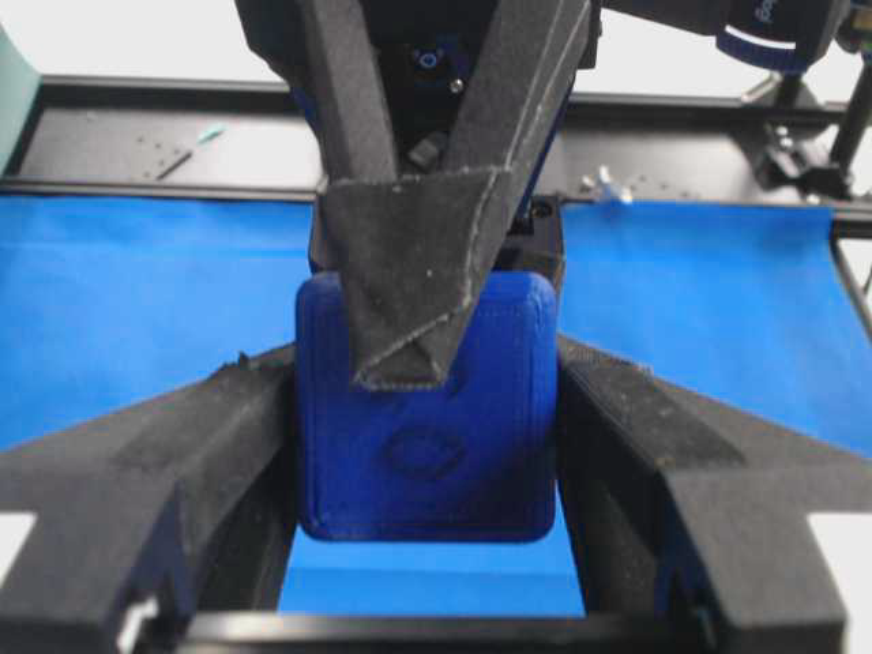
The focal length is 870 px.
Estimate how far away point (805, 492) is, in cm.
8.7
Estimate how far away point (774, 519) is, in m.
0.083
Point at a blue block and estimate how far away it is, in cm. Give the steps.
Position in the image: (425, 450)
Edges: (296, 406), (555, 406)
Span in the image = 555 − 296 = 259 px
Physical span ≈ 4.0 cm
Depth = focal length × physical span ÷ span in the image = 870 × 4.0 ÷ 259 = 13.4 cm
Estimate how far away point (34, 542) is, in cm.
7.9
